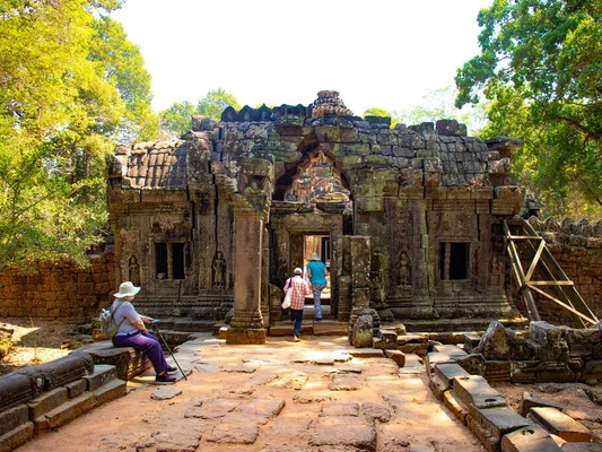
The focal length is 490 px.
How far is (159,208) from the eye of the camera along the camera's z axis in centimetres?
1169

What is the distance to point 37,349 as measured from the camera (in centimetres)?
1095

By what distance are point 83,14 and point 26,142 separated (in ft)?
14.0

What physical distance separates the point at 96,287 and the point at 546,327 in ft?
35.1

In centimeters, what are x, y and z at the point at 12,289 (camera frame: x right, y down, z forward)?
(-776, 172, 1330)

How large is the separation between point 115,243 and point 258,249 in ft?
15.5

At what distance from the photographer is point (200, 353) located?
319 inches

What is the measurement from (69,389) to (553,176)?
657 inches

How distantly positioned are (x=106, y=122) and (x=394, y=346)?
17.9 meters

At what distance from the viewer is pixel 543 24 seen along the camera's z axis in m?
16.4

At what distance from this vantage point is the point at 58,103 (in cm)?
1335

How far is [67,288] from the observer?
13142mm

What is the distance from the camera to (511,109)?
17.0 m

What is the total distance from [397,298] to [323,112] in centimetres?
497

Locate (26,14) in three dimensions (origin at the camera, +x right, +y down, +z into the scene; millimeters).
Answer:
(-6809, -5257, 12235)

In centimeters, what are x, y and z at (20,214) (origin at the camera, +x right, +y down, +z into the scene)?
(-524, -22, 923)

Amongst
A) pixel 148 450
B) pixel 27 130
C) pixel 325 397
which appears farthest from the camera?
pixel 27 130

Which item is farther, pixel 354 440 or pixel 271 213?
pixel 271 213

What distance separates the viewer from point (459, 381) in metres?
5.50

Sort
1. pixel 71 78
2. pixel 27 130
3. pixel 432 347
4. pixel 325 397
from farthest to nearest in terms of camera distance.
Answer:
1. pixel 71 78
2. pixel 27 130
3. pixel 432 347
4. pixel 325 397

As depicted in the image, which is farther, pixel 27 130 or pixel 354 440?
pixel 27 130

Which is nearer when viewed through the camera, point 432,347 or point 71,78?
point 432,347

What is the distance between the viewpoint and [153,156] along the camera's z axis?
477 inches
